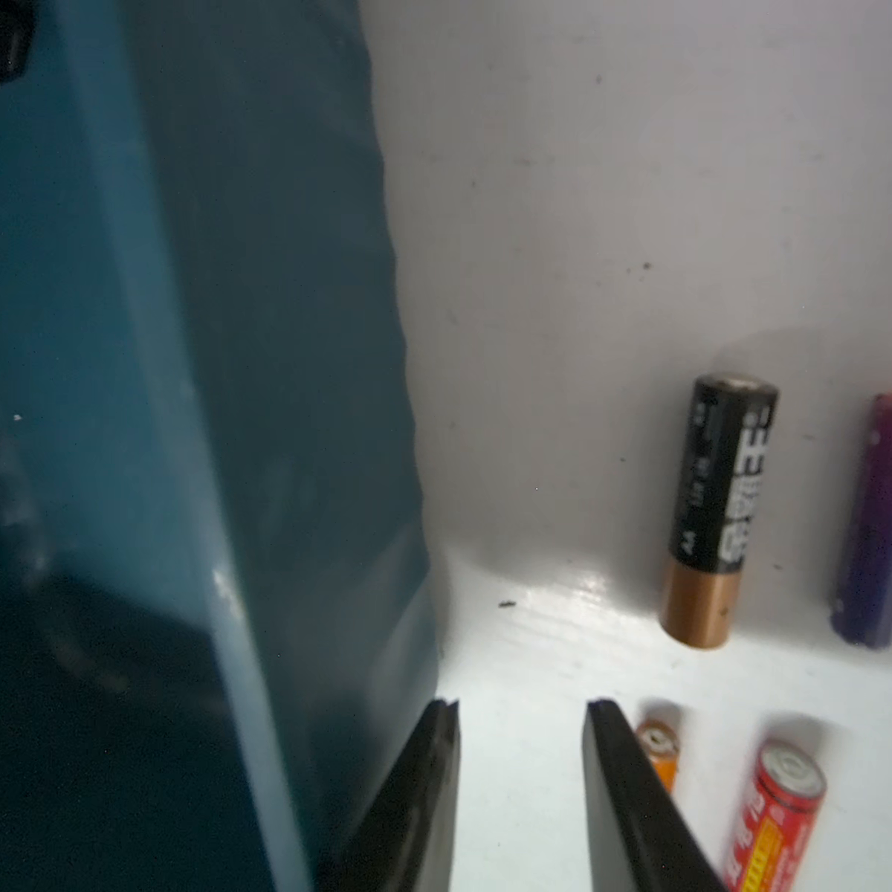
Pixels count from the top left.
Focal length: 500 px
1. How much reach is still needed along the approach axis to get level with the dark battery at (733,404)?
~0.013 m
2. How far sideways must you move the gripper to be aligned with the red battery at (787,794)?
Right by 0.056 m
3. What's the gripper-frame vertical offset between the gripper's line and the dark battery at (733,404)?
Up by 0.057 m
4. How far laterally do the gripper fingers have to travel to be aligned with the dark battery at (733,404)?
Right by 0.036 m
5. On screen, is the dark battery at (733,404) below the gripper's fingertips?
No
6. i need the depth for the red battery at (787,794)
~0.101 m
